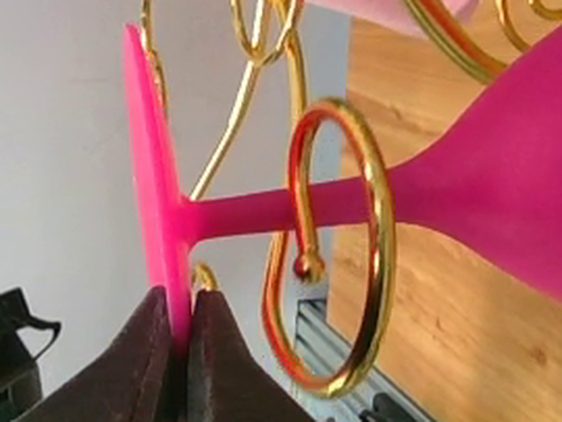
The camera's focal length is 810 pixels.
Query: From this vantage point, how far off is the spot at pixel column 265, row 215?
Result: 0.137 m.
Query: Does the spot at pixel column 105, row 50 sit beyond the 2 m mark from the camera? Answer yes or no.
Result: No.
Query: Measure the spot at pixel column 105, row 50 to the spot at pixel column 346, row 341, straight line.
Result: 0.407 m.
Query: I'd like the distance from the camera to the spot at pixel column 194, row 379.
Result: 0.103 m.
